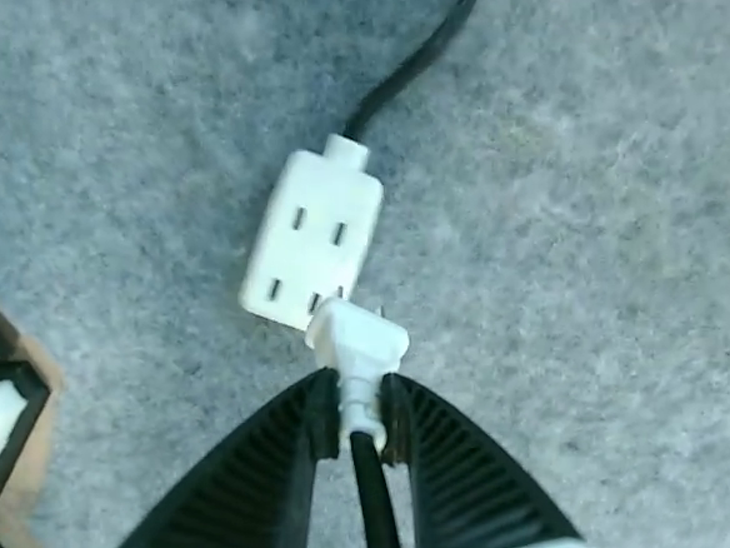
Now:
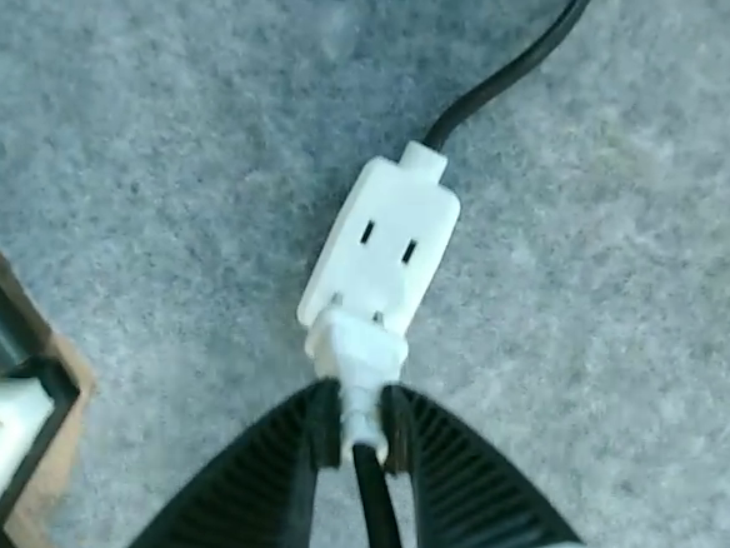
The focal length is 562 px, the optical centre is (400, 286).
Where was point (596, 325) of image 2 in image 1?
[526, 295]
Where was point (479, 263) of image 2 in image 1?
[409, 243]
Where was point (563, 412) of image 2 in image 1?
[504, 379]
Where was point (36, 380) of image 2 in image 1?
[9, 382]
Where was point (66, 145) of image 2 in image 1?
[19, 158]
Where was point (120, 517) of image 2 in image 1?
[96, 506]
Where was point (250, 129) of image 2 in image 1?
[185, 132]
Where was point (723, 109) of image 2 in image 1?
[619, 83]
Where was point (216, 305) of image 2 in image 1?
[169, 299]
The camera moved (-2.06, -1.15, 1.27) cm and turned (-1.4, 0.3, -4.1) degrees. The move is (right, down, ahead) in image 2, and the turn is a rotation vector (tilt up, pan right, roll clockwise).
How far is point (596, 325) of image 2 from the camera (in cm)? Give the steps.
Match in image 1: (526, 295)
Lens distortion: small
Without the rotation = (526, 295) rotated by (1.4, -0.3, 4.1) degrees = (522, 290)
Shift in x = 522 - 596 = -74 px
Pixels from centre = 522 - 400 = 122 px
Depth = (focal length · move right - pixels from centre · move ahead) / shift = (562 · (-2.06) - 122 · 1.27) / (-74) = (-1157.72 - 154.94) / (-74) = -1312.66 / (-74) = 17.7 cm
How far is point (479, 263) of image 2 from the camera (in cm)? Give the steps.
Match in image 1: (409, 243)
Lens distortion: small
Without the rotation = (409, 243) rotated by (1.4, -0.3, 4.1) degrees = (410, 230)
Shift in x = 410 - 479 = -69 px
Pixels from centre = 410 - 400 = 10 px
Depth = (focal length · move right - pixels from centre · move ahead) / shift = (562 · (-2.06) - 10 · 1.27) / (-69) = (-1157.72 - 12.7) / (-69) = -1170.42 / (-69) = 17.0 cm
